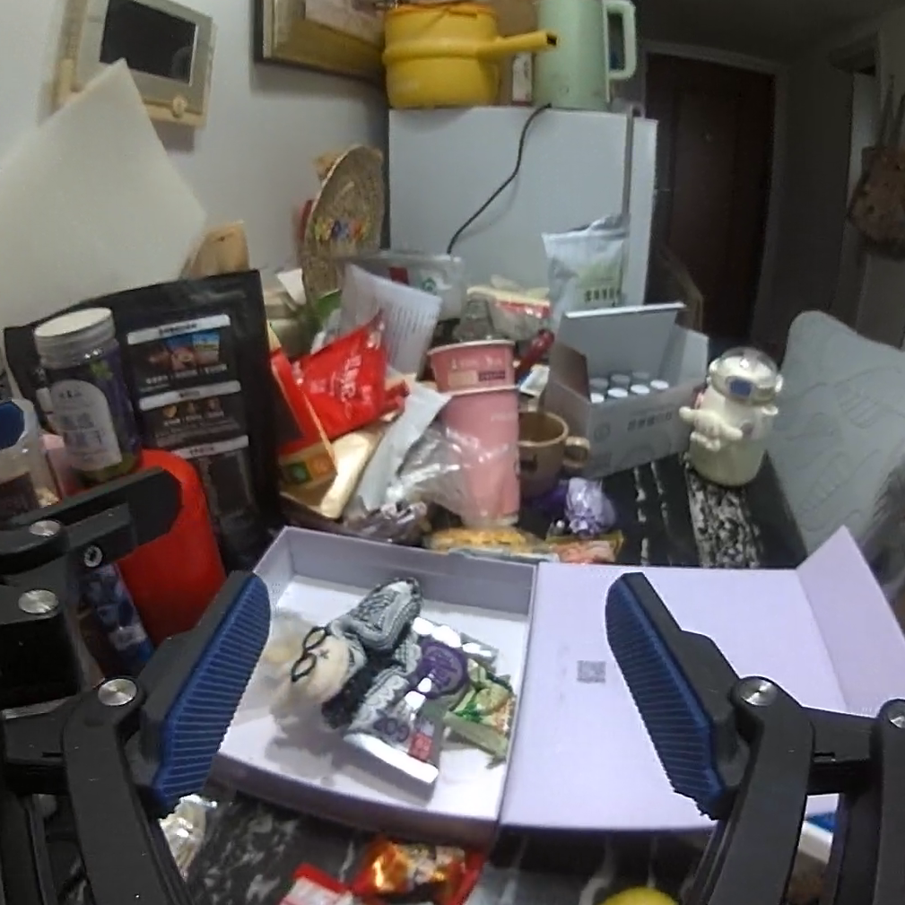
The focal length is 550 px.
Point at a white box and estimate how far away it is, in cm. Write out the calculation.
Pixel: (636, 429)
Edge pixels: (619, 307), (632, 465)
Size in the image = sqrt((632 - 619)^2 + (465 - 307)^2) = 159 px
Real size: about 19.6 cm
Distance = focal length * real size / size in the image = 550 * 19.6 / 159 = 67.8 cm
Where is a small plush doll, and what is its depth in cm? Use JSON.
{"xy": [352, 664], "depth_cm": 33.0}
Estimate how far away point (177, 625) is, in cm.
37.5
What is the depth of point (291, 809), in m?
0.290
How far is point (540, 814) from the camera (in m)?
0.239
